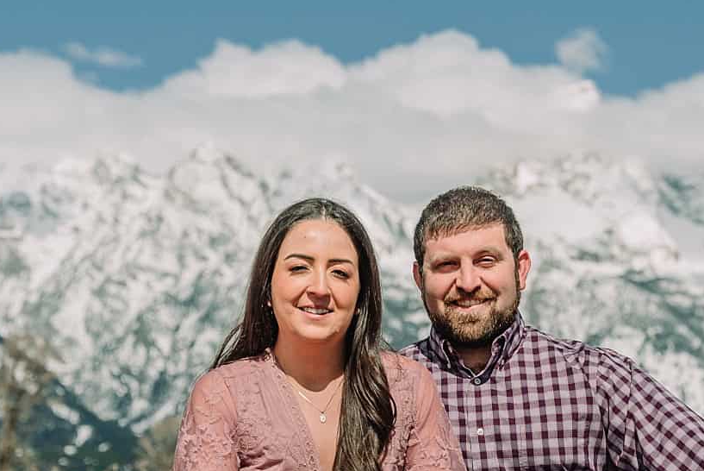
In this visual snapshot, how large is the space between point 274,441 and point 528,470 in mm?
1246

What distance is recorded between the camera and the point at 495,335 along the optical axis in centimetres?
545

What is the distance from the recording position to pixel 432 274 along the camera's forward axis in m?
5.46

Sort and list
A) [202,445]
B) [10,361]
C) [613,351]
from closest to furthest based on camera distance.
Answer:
[202,445], [613,351], [10,361]

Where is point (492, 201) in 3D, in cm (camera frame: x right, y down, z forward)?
(67, -16, 550)

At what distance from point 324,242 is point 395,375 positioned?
2.13 ft

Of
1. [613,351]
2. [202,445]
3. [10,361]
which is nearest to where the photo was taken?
[202,445]

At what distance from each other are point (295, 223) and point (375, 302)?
0.49 m

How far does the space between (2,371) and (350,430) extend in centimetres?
5674

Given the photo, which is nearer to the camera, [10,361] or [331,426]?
[331,426]

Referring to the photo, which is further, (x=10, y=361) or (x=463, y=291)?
(x=10, y=361)

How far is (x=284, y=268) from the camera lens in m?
4.95

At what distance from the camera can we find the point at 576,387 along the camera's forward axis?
5.30 metres

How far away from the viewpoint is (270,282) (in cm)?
508

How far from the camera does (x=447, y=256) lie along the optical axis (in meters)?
5.40

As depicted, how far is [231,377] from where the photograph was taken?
4879 millimetres

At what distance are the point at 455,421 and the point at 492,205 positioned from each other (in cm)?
103

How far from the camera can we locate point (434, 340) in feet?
18.4

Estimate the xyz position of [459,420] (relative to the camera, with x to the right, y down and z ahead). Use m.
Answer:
(0.50, 0.87, 5.38)

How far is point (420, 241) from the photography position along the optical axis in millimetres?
5522

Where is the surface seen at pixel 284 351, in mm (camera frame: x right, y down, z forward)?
(-288, 503, 5052)

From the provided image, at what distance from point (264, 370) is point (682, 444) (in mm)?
1875

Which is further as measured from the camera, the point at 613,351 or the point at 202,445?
the point at 613,351
